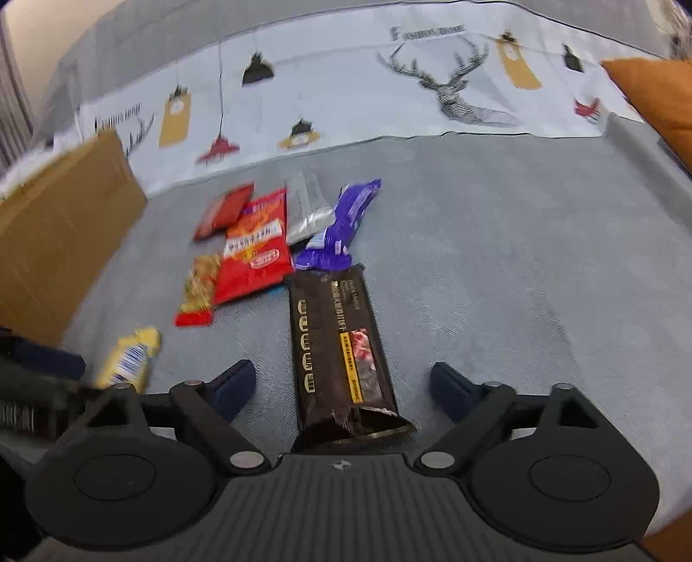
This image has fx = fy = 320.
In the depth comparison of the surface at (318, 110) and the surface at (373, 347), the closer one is the surface at (373, 347).
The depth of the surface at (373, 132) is 387 mm.
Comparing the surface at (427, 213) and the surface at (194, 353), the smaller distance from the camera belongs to the surface at (194, 353).
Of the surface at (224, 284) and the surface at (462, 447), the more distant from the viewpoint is the surface at (224, 284).
